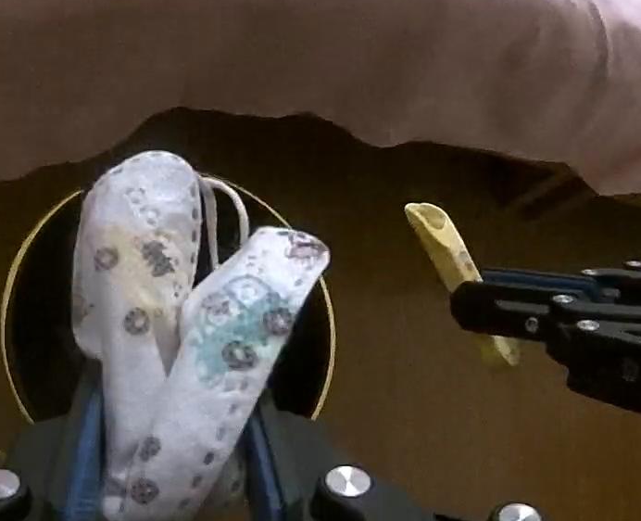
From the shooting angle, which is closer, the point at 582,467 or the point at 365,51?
the point at 365,51

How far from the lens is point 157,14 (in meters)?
0.311

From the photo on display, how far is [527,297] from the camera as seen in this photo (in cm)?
19.0

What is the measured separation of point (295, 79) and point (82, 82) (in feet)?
0.539

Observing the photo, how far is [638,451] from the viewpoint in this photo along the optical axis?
0.986m

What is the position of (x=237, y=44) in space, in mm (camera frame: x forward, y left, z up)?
(363, 51, 146)

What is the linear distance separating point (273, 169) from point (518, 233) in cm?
46.5

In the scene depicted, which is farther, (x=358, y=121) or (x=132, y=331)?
(x=358, y=121)

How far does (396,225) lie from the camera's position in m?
0.837

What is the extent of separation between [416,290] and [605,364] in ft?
2.257

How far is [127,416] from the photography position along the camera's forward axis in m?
0.096

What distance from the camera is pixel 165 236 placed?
0.115m

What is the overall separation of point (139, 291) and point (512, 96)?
494mm

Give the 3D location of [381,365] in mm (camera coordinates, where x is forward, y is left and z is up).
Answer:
(748, -84, -138)

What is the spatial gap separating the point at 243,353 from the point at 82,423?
0.106ft

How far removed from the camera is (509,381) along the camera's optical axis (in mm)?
857

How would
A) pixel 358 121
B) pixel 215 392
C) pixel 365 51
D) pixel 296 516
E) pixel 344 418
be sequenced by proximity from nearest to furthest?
pixel 296 516, pixel 215 392, pixel 365 51, pixel 358 121, pixel 344 418

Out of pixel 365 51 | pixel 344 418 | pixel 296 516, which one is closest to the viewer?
pixel 296 516

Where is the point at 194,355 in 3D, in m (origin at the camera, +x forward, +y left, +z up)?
(0.102, 0.023, -0.018)

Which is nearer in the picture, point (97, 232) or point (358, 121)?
point (97, 232)

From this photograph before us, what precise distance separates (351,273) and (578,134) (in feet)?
1.149

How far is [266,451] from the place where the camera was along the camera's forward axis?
0.091m

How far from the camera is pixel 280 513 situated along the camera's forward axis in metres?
0.078
